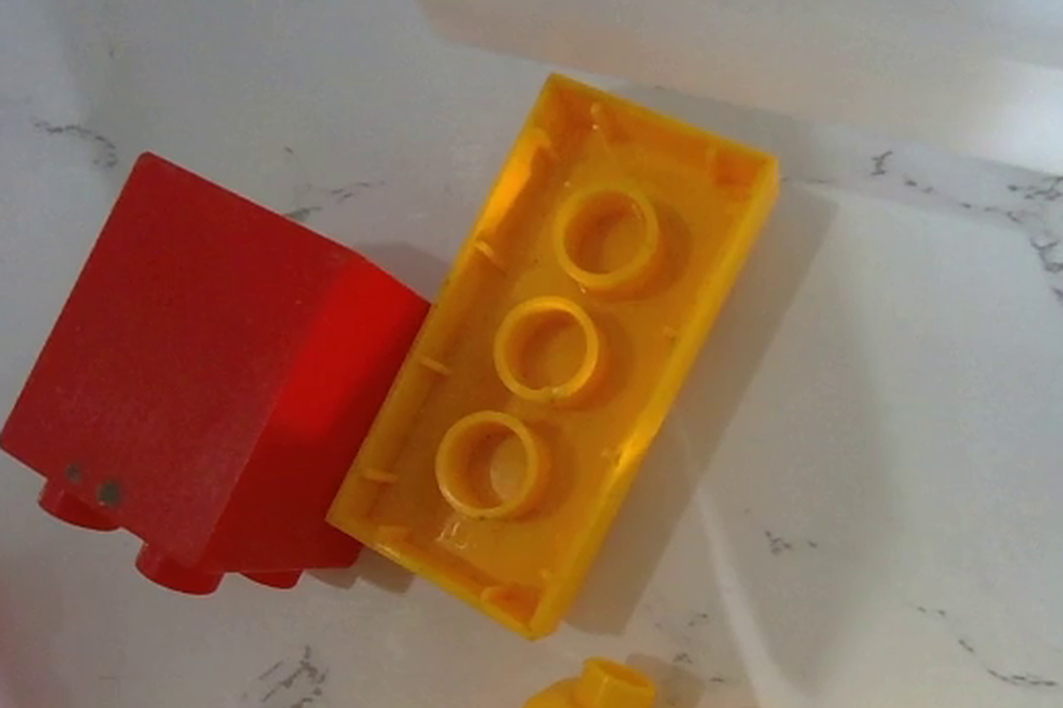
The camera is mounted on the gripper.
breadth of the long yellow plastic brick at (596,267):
32 mm
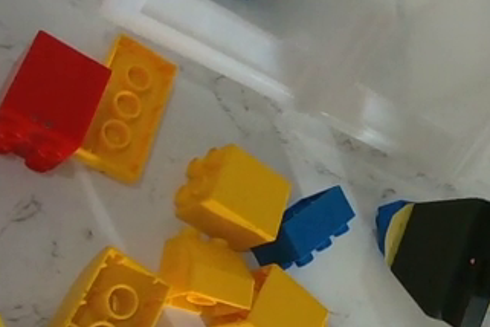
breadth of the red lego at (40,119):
31 mm
